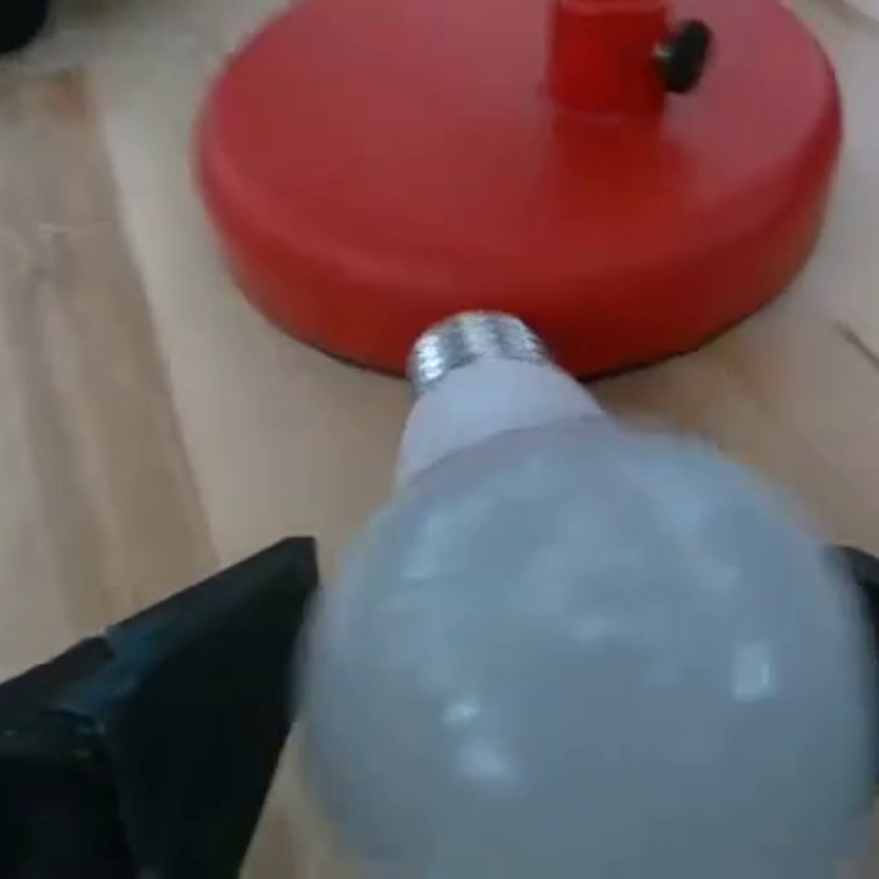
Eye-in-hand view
What's the spacing between the jaw tips and the pale white lightbulb? A rough figure will do.
=> 42 millimetres.
